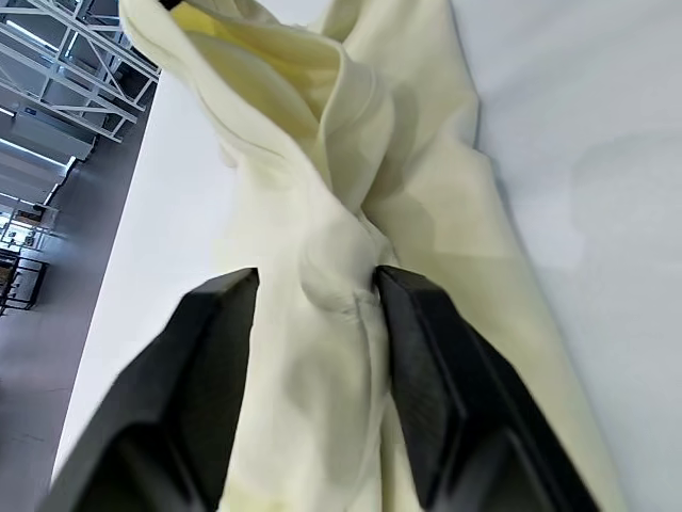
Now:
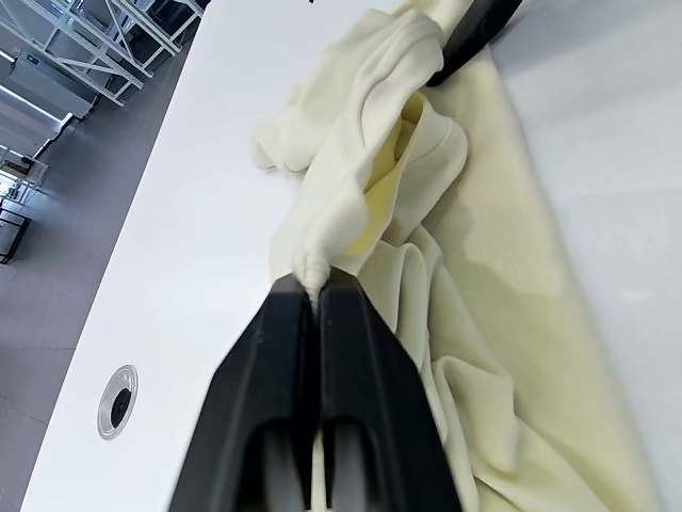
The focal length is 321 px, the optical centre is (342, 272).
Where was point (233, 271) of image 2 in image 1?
hidden
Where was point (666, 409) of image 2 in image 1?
[633, 388]
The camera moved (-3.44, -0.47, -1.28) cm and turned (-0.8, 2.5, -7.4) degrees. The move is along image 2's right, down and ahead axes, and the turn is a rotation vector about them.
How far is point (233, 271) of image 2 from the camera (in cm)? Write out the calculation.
Same point in image 1: hidden, so can't triangulate
Estimated depth ≈ 27.4 cm
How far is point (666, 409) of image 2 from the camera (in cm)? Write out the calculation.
Same point in image 1: (633, 388)
Lens distortion: small
Without the rotation = (633, 388) rotated by (0.8, -2.5, 7.4) degrees = (591, 413)
Shift in x = 591 − 666 = -75 px
Pixels from centre = 591 − 342 = 249 px
Depth = (focal length × move right − pixels from centre × move ahead) ÷ shift = (321 × (-3.44) − 249 × (-1.28)) ÷ (-75) = (-1104.24 − (-318.72)) ÷ (-75) = -785.52 ÷ (-75) = 10.5 cm
